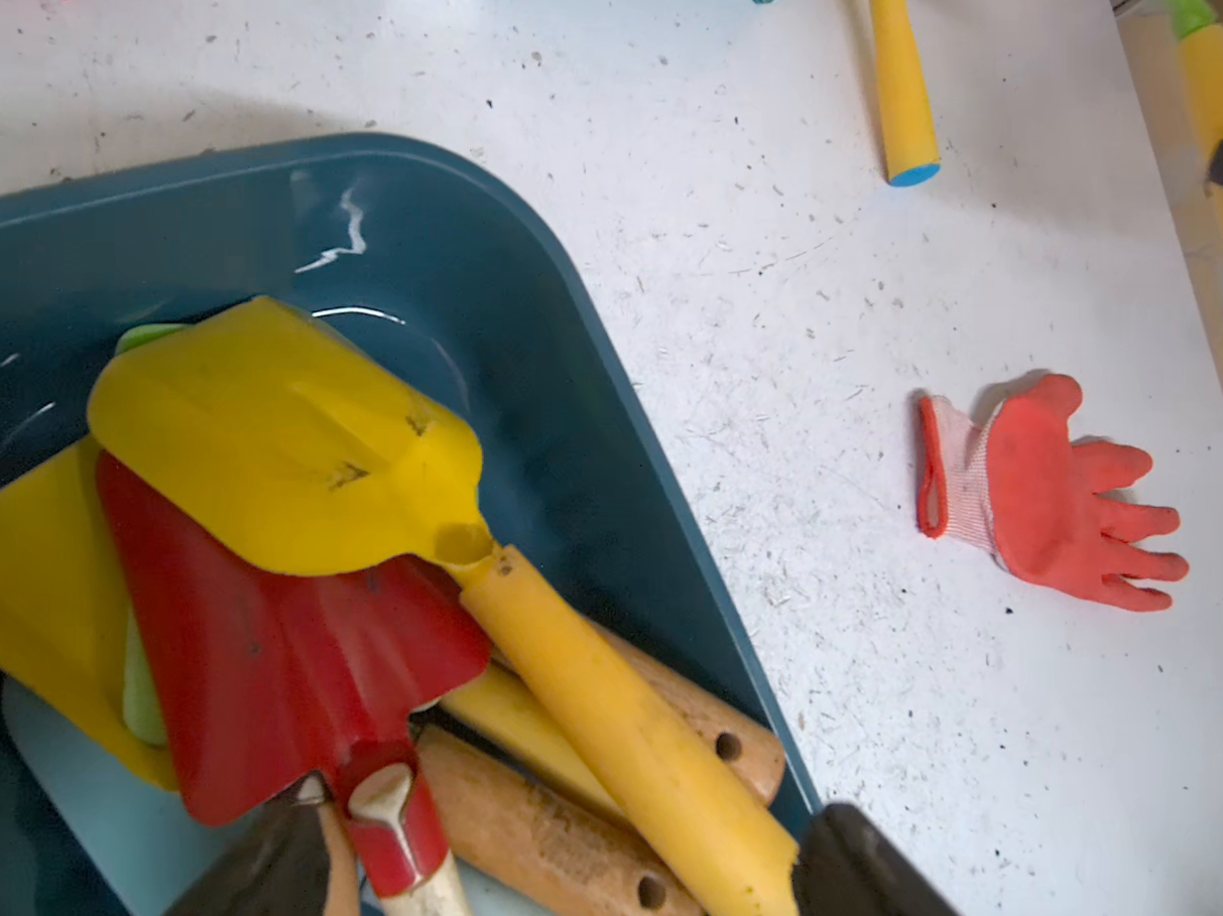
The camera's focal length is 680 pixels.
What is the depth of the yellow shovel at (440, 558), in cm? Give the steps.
Real span ≈ 18.4 cm
Edge pixels: (162, 339), (778, 824)
Apparent span = √((778 - 162)² + (824 - 339)²) = 784 px
Depth = focal length × real span / apparent span = 680 × 18.4 / 784 = 16.0 cm
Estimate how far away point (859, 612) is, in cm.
30.3
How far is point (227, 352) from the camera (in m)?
0.168
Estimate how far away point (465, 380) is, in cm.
23.3
